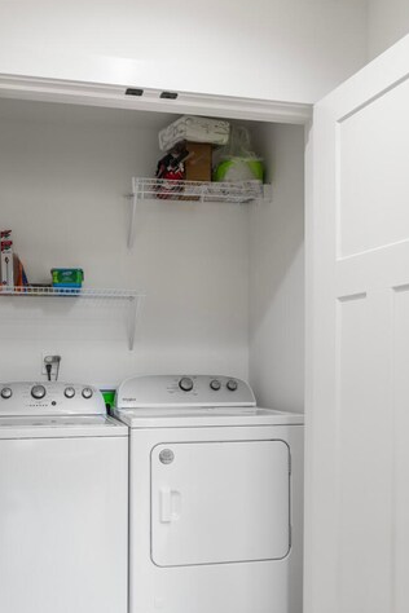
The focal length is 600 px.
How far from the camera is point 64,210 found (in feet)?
9.17

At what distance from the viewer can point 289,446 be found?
2.24 m

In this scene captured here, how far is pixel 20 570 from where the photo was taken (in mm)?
1874

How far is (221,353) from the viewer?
9.73 ft

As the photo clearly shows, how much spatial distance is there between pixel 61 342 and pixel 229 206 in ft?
3.45

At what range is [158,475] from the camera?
2058mm

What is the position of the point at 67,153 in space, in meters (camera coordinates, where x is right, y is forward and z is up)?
(-0.64, 2.84, 0.70)

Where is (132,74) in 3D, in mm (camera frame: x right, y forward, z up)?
(-223, 1881, 682)

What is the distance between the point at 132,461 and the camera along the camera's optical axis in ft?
6.71

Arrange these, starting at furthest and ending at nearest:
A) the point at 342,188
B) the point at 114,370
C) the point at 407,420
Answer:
the point at 114,370 > the point at 342,188 > the point at 407,420

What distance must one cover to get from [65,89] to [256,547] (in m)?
1.67

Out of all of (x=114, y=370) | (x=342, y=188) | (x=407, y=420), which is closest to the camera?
(x=407, y=420)

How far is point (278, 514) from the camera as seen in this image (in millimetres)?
2198

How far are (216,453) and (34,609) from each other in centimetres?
83

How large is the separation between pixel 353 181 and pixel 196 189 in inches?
41.4

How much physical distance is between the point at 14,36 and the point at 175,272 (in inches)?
53.4

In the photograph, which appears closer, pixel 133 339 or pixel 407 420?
pixel 407 420

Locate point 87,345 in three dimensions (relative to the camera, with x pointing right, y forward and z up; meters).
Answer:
(-0.55, 2.75, -0.19)

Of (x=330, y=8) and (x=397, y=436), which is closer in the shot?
(x=397, y=436)

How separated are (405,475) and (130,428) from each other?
0.93 meters

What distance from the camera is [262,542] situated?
2.16 meters

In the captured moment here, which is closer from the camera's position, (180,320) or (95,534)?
(95,534)

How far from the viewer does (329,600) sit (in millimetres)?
1763
